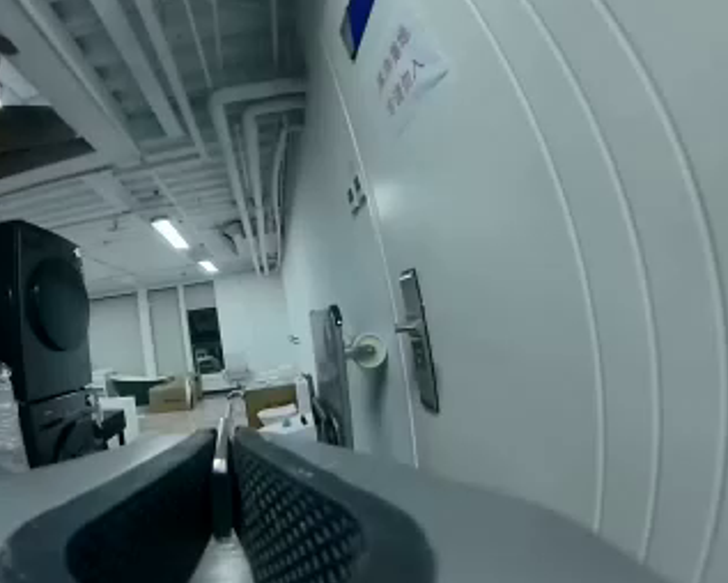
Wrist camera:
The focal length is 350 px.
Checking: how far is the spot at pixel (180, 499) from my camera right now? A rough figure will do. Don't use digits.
eight centimetres
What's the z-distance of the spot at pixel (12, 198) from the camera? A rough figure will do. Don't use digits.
one hundred eighty-one centimetres
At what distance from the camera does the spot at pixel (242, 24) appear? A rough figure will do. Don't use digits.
one hundred thirty-five centimetres
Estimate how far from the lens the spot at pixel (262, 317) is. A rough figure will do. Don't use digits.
four hundred forty-six centimetres
